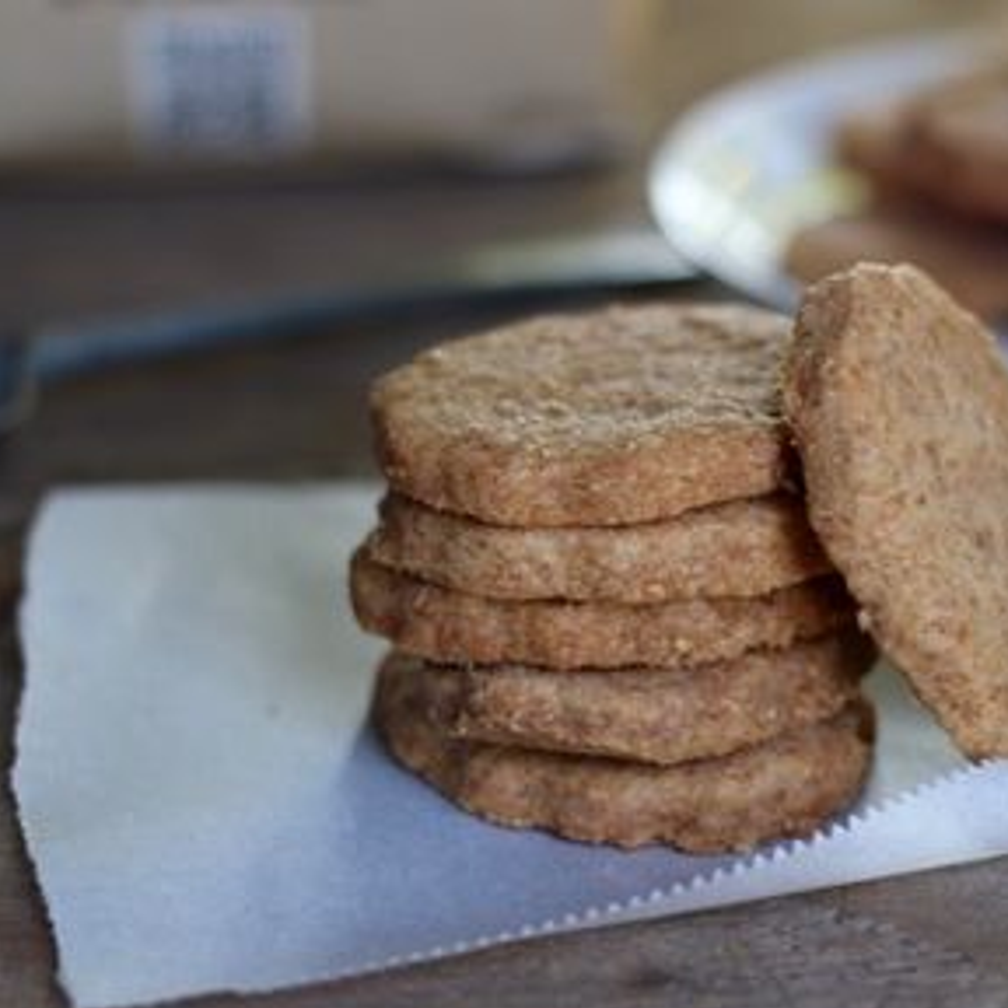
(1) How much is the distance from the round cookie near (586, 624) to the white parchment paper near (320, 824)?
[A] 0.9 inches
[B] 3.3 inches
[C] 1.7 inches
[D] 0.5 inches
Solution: C
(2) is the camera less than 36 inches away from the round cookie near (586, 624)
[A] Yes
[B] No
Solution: A
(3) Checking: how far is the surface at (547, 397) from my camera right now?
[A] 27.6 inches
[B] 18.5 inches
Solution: B
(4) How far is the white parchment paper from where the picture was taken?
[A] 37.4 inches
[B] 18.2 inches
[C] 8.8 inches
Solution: B
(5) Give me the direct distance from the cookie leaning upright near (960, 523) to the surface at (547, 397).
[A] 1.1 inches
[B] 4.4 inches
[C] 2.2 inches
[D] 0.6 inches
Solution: C
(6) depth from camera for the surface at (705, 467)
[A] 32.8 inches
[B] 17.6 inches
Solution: B
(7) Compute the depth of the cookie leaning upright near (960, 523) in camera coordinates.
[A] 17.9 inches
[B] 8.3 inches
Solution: A
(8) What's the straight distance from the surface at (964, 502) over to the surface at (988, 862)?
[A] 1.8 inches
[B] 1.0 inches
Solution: A
